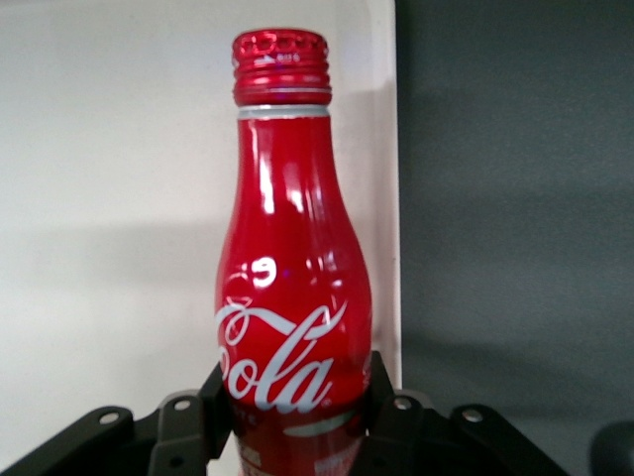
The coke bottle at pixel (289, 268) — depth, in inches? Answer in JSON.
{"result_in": 4.0}
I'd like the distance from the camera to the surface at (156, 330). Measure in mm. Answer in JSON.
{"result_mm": 198}
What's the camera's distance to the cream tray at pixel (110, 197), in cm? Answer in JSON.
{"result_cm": 19.2}
